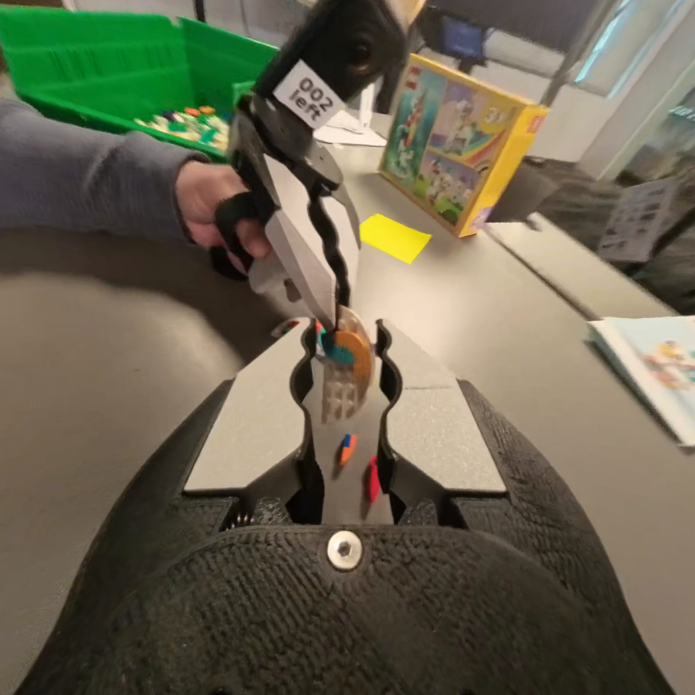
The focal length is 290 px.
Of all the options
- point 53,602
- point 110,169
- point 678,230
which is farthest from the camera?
point 678,230

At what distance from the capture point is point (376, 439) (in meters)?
0.18

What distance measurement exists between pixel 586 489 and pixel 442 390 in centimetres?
18.4

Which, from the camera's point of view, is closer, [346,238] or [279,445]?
[279,445]

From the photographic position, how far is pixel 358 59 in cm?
16.5

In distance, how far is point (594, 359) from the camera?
285 mm

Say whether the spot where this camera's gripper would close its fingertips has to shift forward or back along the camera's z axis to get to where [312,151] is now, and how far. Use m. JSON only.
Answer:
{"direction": "forward", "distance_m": 0.046}

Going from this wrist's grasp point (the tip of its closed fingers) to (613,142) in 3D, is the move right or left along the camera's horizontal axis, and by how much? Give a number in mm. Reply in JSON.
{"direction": "right", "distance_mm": 3449}

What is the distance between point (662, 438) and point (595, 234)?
10.744 feet

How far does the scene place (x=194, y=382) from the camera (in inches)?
7.09

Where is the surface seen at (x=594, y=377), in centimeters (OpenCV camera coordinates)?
(22.8, 2.7, 26.9)

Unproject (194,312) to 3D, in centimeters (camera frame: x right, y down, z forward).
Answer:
(-11.3, -2.6, 21.5)

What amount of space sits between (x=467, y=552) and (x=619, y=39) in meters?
5.34

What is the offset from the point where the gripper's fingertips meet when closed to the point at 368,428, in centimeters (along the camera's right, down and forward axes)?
(1.4, 6.5, 3.4)

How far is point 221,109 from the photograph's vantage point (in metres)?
0.48

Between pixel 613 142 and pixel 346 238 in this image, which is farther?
pixel 613 142

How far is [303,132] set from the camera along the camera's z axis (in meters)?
0.20

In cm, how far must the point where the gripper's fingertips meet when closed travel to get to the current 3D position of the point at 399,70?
178.3

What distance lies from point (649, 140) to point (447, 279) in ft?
19.71

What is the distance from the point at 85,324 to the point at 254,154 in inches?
6.03

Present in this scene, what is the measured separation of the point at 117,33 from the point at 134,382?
0.44m

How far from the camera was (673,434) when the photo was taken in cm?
24.3

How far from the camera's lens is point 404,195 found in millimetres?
442

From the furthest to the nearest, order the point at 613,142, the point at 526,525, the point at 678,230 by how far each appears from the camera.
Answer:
the point at 613,142, the point at 678,230, the point at 526,525

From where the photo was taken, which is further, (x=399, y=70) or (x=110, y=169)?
(x=399, y=70)

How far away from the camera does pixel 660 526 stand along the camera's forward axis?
18.8 cm

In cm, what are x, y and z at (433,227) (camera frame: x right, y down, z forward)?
(11.6, -16.1, 39.4)
